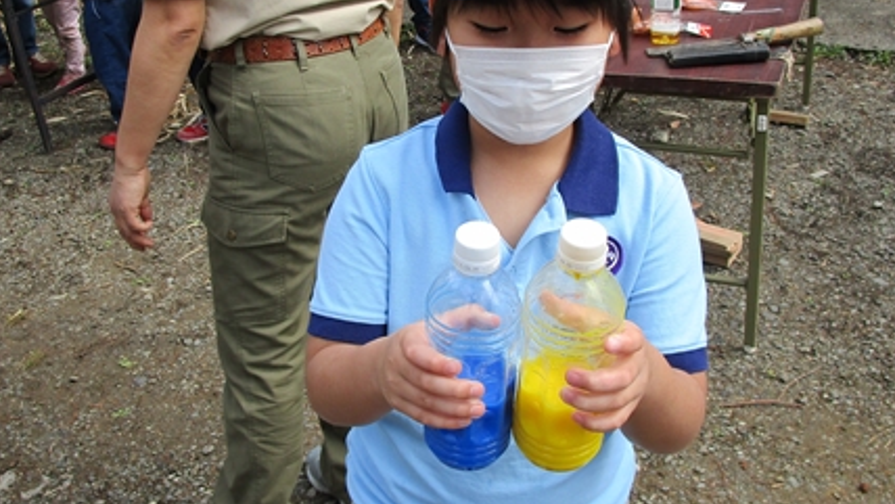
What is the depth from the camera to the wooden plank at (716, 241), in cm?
363.3
